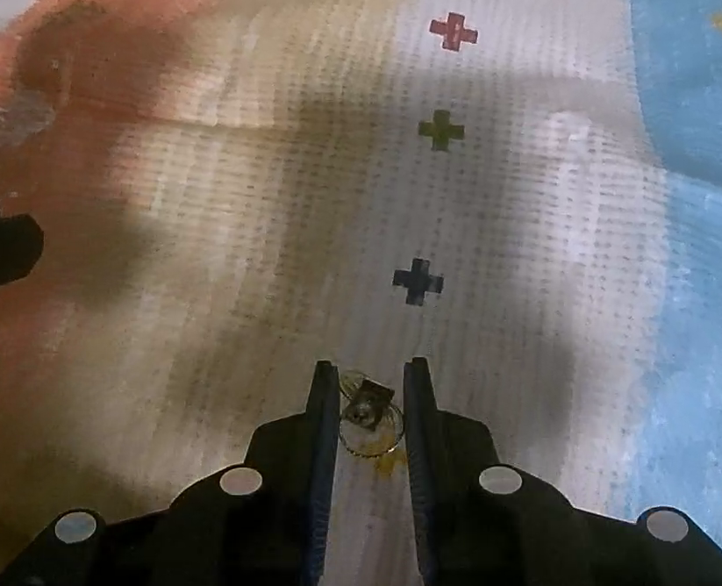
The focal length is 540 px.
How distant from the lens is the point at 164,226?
0.19 meters

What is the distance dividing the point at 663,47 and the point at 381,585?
0.25 meters

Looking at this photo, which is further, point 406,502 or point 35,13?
point 35,13

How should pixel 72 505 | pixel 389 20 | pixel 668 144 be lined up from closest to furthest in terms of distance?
pixel 72 505 < pixel 668 144 < pixel 389 20

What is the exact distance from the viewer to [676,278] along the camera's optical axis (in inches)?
6.42

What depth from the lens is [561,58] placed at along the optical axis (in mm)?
201

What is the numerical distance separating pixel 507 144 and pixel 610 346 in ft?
0.26

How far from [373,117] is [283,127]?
34 mm

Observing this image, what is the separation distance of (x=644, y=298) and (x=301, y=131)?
0.448ft

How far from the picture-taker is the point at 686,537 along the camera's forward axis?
0.204ft

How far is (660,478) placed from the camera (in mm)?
149

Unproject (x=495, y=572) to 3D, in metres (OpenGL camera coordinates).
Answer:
(0.019, -0.040, -0.068)

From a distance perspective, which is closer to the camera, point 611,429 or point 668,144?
point 611,429

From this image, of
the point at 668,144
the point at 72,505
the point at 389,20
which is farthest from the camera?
the point at 389,20

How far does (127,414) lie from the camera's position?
0.540 ft

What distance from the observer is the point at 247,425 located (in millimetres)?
163

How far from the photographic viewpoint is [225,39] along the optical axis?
0.21m

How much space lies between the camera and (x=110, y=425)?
163mm

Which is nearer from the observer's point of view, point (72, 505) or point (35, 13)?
point (72, 505)

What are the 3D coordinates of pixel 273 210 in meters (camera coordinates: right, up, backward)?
(-0.031, 0.029, -0.186)

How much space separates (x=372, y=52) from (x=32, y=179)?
0.15 metres

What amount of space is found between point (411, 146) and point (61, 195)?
13.9 centimetres

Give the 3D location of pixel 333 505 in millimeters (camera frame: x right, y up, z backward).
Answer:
(-9, -65, -155)
